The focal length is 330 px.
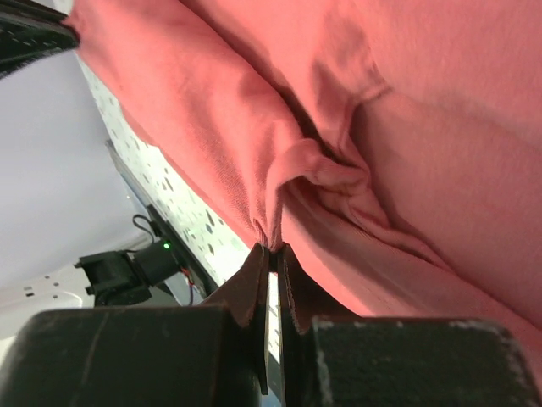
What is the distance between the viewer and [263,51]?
5.34 inches

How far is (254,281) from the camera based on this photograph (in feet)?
0.320

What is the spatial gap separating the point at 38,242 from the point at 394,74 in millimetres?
823

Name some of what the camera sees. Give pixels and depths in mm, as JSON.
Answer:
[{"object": "fabric", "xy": [423, 127], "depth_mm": 97}]

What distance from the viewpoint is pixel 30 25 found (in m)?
0.184

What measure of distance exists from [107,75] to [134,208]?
0.668 meters

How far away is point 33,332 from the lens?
33 millimetres

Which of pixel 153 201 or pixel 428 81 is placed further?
pixel 153 201

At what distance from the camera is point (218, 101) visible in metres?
0.142

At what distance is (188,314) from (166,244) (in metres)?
0.521

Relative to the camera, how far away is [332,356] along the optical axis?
31 mm

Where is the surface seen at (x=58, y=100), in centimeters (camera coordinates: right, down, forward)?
(-37.7, -18.6, 56.5)

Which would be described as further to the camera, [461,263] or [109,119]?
[109,119]

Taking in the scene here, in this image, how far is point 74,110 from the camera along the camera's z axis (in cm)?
59.2

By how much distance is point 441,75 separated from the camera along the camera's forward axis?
0.079 meters

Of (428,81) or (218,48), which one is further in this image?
(218,48)

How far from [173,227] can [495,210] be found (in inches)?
19.64

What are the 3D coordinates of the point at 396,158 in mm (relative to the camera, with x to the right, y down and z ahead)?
(39, -16, 110)
